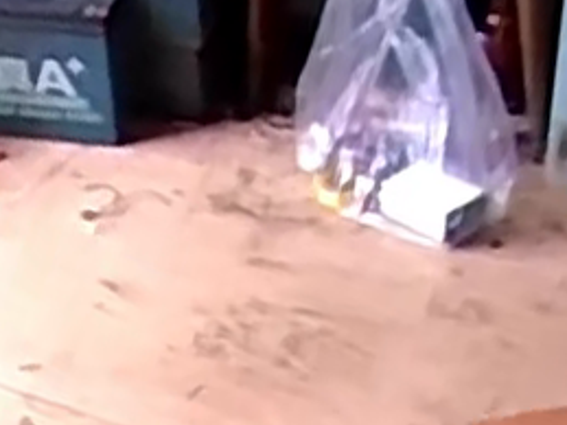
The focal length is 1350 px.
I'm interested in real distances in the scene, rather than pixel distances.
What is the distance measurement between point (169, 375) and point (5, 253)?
0.924ft

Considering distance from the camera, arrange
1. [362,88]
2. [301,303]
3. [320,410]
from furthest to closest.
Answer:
[362,88] > [301,303] > [320,410]

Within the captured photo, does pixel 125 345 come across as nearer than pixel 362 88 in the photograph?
Yes

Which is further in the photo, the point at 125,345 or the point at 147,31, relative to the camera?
the point at 147,31

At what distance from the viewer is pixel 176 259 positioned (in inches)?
57.88

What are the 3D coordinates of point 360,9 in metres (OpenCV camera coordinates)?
(0.084, -0.221, 1.487)

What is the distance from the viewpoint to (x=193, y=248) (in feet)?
4.857

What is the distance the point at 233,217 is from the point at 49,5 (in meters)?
0.326

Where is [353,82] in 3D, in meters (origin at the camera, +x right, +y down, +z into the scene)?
(0.081, -0.149, 1.558)

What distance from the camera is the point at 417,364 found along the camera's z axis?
51.08 inches

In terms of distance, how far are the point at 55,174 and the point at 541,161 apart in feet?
1.891

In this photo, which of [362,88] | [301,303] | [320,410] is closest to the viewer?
[320,410]

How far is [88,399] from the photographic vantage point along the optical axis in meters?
1.258

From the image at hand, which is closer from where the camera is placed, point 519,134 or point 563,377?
point 563,377

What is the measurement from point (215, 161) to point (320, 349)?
15.47 inches

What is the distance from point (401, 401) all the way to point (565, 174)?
1.576 ft

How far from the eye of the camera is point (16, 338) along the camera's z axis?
1332mm

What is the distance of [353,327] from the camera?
1364mm

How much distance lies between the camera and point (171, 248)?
1.486 metres

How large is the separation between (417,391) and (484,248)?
269mm

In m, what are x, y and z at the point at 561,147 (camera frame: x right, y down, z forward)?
(0.325, -0.076, 1.569)

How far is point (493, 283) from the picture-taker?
1.414 m

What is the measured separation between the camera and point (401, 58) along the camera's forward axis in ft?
4.929
